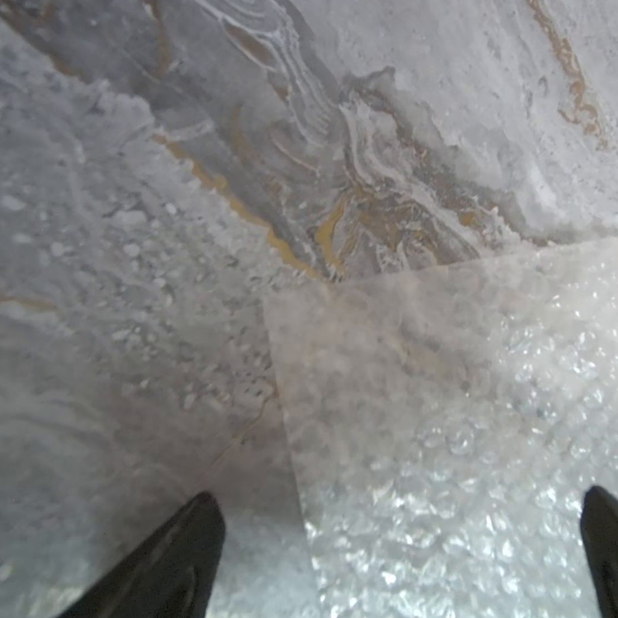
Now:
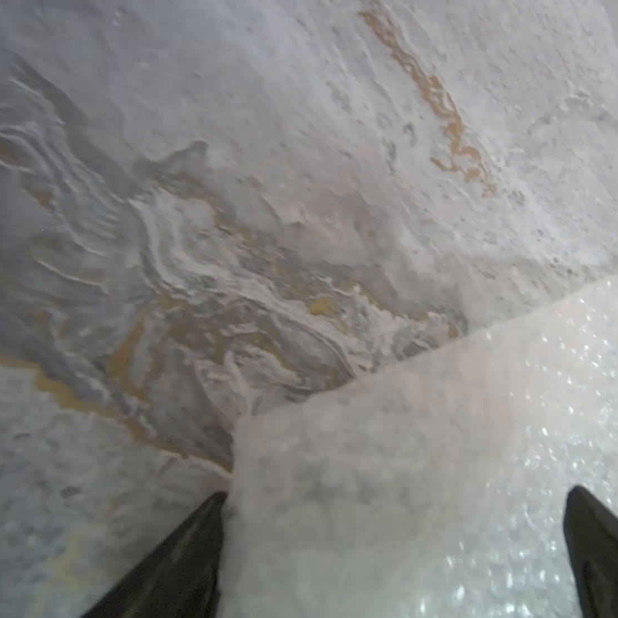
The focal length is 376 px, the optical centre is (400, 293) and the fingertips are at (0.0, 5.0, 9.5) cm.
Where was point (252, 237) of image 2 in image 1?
[422, 152]
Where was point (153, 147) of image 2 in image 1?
[358, 66]
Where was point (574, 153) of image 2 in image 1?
out of view
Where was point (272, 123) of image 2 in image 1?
[442, 60]
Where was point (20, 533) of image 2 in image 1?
[251, 355]
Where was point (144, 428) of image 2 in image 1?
[337, 292]
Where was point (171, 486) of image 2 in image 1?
[352, 342]
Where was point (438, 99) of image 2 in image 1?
[568, 59]
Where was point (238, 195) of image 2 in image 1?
[414, 115]
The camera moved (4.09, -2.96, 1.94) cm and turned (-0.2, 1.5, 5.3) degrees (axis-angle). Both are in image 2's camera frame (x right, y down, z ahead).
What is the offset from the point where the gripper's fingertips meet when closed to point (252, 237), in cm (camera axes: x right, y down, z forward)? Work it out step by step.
In image 1: (422, 152)
Lens distortion: small
Without the rotation = (422, 152) rotated by (0.2, -1.5, -5.3) degrees = (399, 150)
Parallax in x = 399 - 252 = 147 px
Pixels from centre = 399 - 400 = -1 px
Depth = (focal length * move right - pixels from centre * move ahead) / parallax = (376 * 4.09 - (-1) * 1.94) / 147 = (1537.84 - (-1.94)) / 147 = 1539.78 / 147 = 10.5 cm
Right of the camera = (x - centre x) * depth / focal length = (252 - 400) * 10.5 / 376 = -4.1 cm
Down from the camera = (y - centre y) * depth / focal length = (237 - 293) * 10.5 / 376 = -1.6 cm
Offset = (right, down, depth) - fingertips = (-4.1, -1.6, 10.5) - (0.0, 5.0, 9.5) = (-4.1, -6.6, 1.0) cm
Between the fingers? no
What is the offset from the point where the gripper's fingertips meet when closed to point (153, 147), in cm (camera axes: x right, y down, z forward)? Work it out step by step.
In image 1: (358, 66)
Lens distortion: small
Without the rotation = (358, 66) rotated by (0.2, -1.5, -5.3) degrees = (327, 69)
Parallax in x = 327 - 153 = 174 px
Pixels from centre = 327 - 400 = -73 px
Depth = (focal length * move right - pixels from centre * move ahead) / parallax = (376 * 4.09 - (-73) * 1.94) / 174 = (1537.84 - (-141.62)) / 174 = 1679.46 / 174 = 9.7 cm
Right of the camera: about -6.3 cm
Down from the camera: about -3.5 cm
Offset = (right, down, depth) - fingertips = (-6.3, -3.5, 9.7) - (0.0, 5.0, 9.5) = (-6.3, -8.5, 0.2) cm
Between the fingers? no
